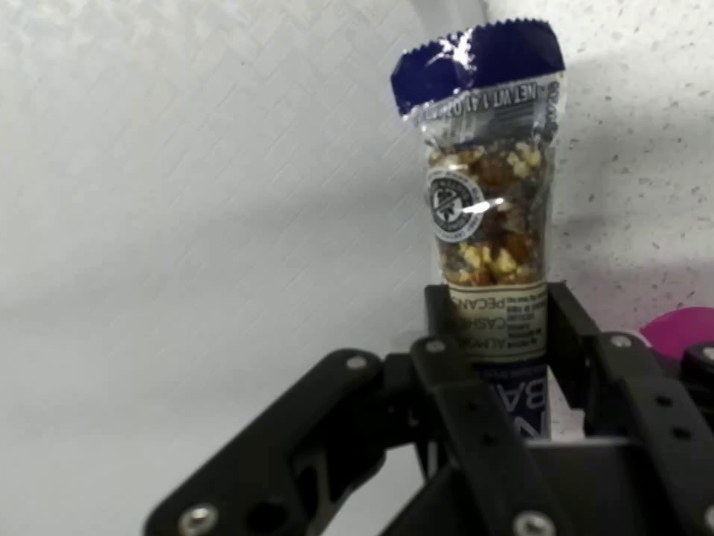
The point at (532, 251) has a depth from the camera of 14.3 cm.
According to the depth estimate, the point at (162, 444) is 27.7 cm from the camera.
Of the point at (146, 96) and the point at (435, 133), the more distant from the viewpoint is the point at (146, 96).
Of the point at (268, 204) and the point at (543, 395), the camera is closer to the point at (543, 395).
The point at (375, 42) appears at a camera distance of 19.7 cm.
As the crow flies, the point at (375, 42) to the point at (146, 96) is 9.0 cm.
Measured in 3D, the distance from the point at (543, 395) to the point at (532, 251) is 4.5 cm.
